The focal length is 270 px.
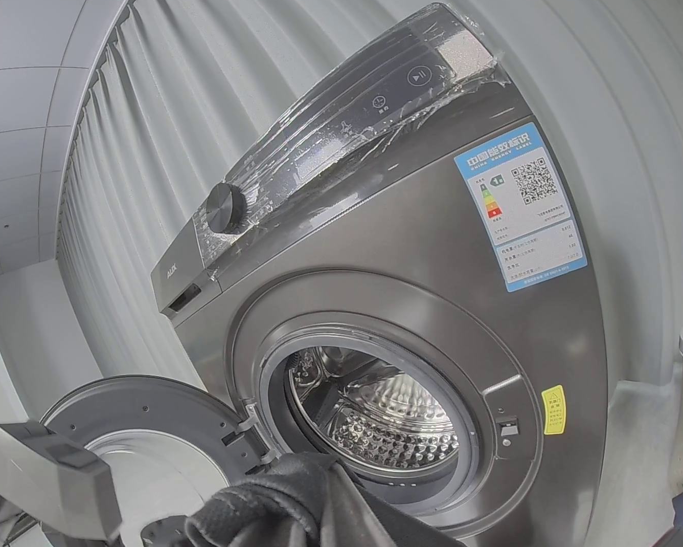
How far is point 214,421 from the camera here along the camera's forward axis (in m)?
0.354

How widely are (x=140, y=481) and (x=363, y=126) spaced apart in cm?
54.0

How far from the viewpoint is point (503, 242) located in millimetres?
191

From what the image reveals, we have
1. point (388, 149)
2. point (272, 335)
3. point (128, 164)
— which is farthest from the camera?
point (128, 164)

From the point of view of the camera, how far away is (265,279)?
30.2 centimetres

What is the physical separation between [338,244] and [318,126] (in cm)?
11.0

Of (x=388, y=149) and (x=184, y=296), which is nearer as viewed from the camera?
(x=388, y=149)

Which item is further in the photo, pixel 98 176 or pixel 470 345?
pixel 98 176

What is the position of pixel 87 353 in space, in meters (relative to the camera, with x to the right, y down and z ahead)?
(-3.466, 0.962, 2.544)

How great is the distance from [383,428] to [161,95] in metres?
1.635

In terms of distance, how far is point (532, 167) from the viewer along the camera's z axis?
170 mm

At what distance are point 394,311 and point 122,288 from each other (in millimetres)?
2118

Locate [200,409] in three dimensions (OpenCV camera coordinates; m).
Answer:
(-0.222, 0.211, 0.349)

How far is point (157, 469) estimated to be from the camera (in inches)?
10.96

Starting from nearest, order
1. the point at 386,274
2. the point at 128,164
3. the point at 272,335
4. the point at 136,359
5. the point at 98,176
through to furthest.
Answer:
the point at 386,274, the point at 272,335, the point at 128,164, the point at 98,176, the point at 136,359

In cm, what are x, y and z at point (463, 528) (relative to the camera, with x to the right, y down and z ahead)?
(18.8, 34.1, 25.3)

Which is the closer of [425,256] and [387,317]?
[425,256]

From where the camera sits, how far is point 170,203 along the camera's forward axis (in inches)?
43.87

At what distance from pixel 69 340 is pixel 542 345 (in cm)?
448.7

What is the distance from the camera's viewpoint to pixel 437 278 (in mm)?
220

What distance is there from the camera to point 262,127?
2.780 ft

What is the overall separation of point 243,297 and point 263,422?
239 mm

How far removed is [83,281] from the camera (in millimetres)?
2128
